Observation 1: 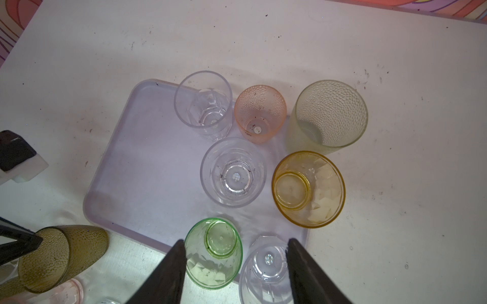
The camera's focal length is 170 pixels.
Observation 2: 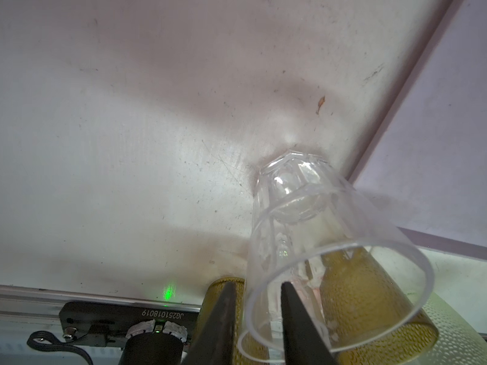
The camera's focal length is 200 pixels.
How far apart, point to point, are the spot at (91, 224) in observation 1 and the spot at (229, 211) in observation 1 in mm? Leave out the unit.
248

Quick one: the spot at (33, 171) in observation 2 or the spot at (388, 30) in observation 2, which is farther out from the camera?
spot at (33, 171) in observation 2

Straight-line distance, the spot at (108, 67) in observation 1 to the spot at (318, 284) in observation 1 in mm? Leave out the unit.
497

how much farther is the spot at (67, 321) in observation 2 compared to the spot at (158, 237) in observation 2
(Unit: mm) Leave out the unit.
43

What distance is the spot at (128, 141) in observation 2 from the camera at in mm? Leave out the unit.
142

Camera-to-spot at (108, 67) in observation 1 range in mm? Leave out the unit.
381

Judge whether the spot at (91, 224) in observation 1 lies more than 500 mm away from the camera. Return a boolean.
false

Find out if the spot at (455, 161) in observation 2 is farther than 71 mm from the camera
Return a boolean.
true

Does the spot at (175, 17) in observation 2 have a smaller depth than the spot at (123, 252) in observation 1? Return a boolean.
true

